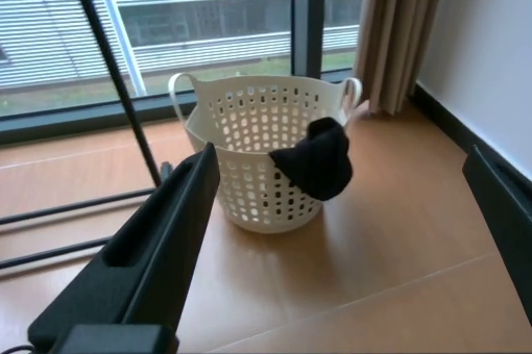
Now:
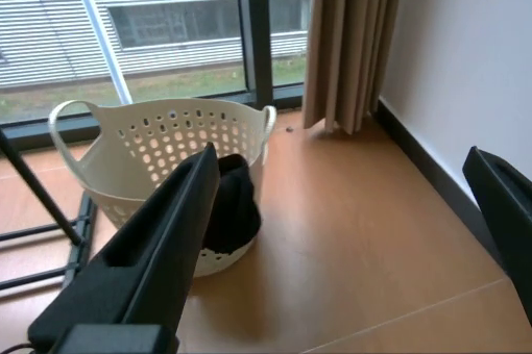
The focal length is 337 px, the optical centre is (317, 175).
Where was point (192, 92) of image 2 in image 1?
hidden
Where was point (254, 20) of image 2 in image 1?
[311, 9]
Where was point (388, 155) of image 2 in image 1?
[428, 134]
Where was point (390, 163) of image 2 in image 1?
[431, 141]
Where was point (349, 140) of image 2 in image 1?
[391, 120]
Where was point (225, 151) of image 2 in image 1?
[294, 124]
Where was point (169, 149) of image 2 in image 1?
[244, 122]
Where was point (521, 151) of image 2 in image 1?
out of view
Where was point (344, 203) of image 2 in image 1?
[395, 174]
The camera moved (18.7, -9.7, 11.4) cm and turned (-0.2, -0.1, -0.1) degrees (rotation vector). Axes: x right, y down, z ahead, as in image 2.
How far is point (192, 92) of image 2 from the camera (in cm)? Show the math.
Match in image 1: hidden, so can't triangulate
Depth by eye ≈ 131.5 cm
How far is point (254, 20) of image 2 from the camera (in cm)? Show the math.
Match in image 1: (311, 9)
Lens distortion: small
Corrected for the turn = (311, 9) rotated by (0.2, 0.1, 0.1) degrees = (312, 8)
Disparity in x = 312 − 254 = 58 px
Pixels from centre = 312 − 317 = -5 px
Depth = (focal length × move right − pixels from centre × move ahead) / disparity = (337 × 18.7 − (-5) × 11.4) / 58 = (6301.9 − (-57)) / 58 = 6358.9 / 58 = 109.6 cm
